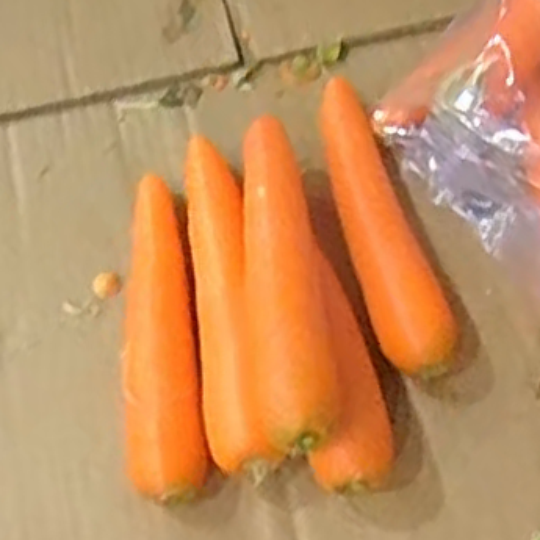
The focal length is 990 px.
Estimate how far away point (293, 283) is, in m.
0.446
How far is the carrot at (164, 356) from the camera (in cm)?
48.9
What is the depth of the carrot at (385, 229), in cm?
51.5
